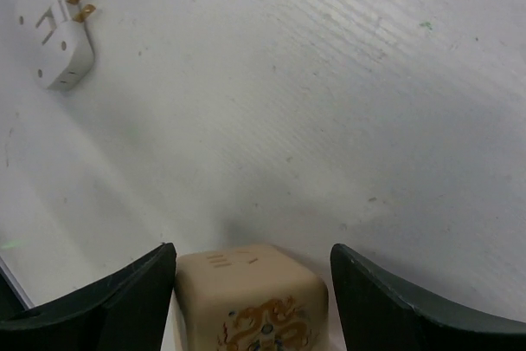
If you faced the camera, which of your ears, right or left, would be farther from the white plug near (50, 22)? -> left
If depth is the z coordinate along the optical axis, pointing away from the lens, is the depth of the beige socket cube near (252, 308) lower than that of the white plug near (50, 22)? -> yes
To drag the beige socket cube near (252, 308) away from the white plug near (50, 22), should I pull it rightward in the picture? -> yes
